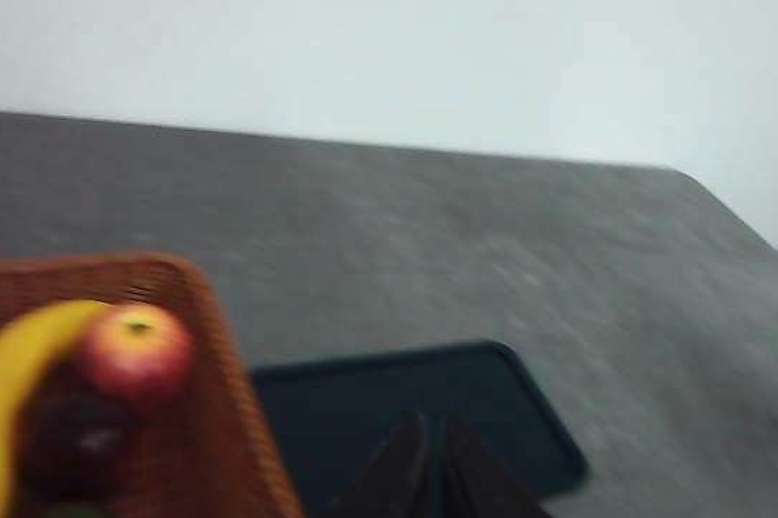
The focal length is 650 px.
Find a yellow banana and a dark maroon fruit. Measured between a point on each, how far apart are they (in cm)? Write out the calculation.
Yellow banana: at (10, 363), depth ~ 39.0 cm
Dark maroon fruit: at (79, 437), depth ~ 35.5 cm
Gap in the image plane ~ 7.0 cm
Depth gap = 39.0 - 35.5 = 3.5 cm
Straight-line distance = sqrt(gap in the image plane**2 + depth gap**2) = sqrt(7.0**2 + 3.5**2) = 7.8 cm
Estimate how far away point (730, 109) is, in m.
1.175
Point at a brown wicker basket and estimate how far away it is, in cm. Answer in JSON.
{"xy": [206, 505], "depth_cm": 40.8}
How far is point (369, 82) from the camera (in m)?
0.820
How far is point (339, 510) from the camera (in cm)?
8.6
